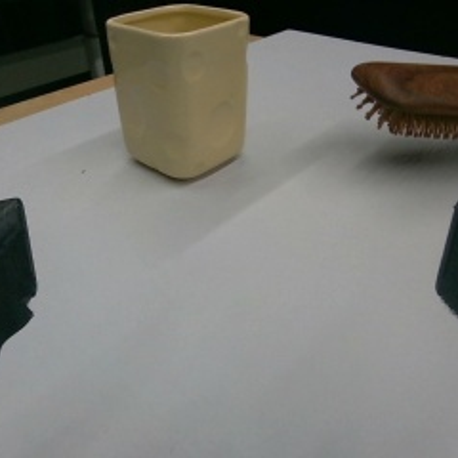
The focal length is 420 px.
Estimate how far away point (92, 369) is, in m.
0.20
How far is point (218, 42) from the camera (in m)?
0.28
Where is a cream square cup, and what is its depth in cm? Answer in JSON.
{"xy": [178, 42], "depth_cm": 25.6}
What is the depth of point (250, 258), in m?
0.26
